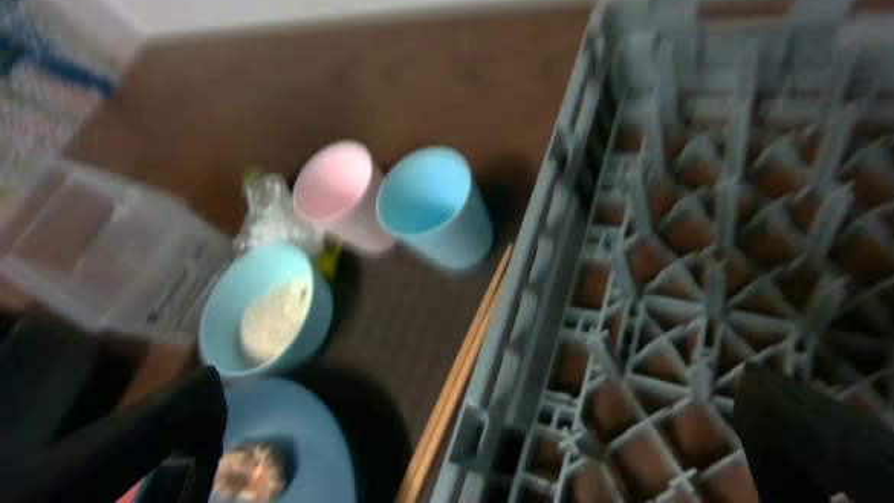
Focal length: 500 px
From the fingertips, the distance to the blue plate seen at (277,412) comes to thirty-six centimetres.
